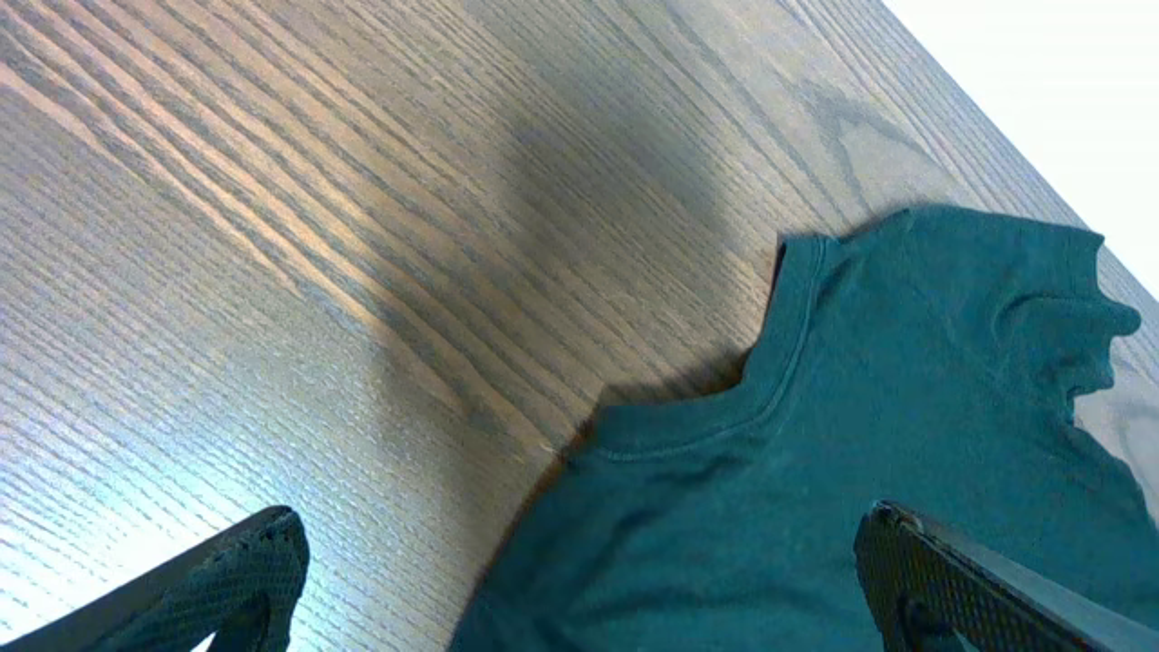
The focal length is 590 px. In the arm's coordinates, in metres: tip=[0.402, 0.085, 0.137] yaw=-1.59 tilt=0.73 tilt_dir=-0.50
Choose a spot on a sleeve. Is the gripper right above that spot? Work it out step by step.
Sleeve: pixel (1004, 270)
Where the gripper would land: (438, 473)
Error right in the image ≈ 0.340 m
Error up in the image ≈ 0.116 m
Image right, in the arm's axes = (cos(yaw), sin(yaw)) = (cos(-1.59), sin(-1.59)) = (-0.019, -1.000)
Image up, in the arm's axes = (-sin(yaw), cos(yaw)) = (1.000, -0.019)
Move = error right · image right + error up · image up = 0.340 · (-0.019, -1.000) + 0.116 · (1.000, -0.019) = (0.110, -0.342) m
New position = tip + move = (0.402, 0.085) + (0.110, -0.342) = (0.512, -0.257) m
Distance to move = √(0.110² + (-0.342)²) = 0.359 m
Lined up (within 0.02 m)? 0.359 ≥ 0.02, so no
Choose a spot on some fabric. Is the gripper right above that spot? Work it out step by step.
Fabric: pixel (944, 323)
Where the gripper would land: (438, 473)
Error right in the image ≈ 0.284 m
Error up in the image ≈ 0.078 m
Image right, in the arm's axes = (cos(yaw), sin(yaw)) = (cos(-1.59), sin(-1.59)) = (-0.019, -1.000)
Image up, in the arm's axes = (-sin(yaw), cos(yaw)) = (1.000, -0.019)
Move = error right · image right + error up · image up = 0.284 · (-0.019, -1.000) + 0.078 · (1.000, -0.019) = (0.073, -0.285) m
New position = tip + move = (0.402, 0.085) + (0.073, -0.285) = (0.475, -0.200) m
Distance to move = √(0.073² + (-0.285)²) = 0.294 m
Lined up (within 0.02 m)? 0.294 ≥ 0.02, so no
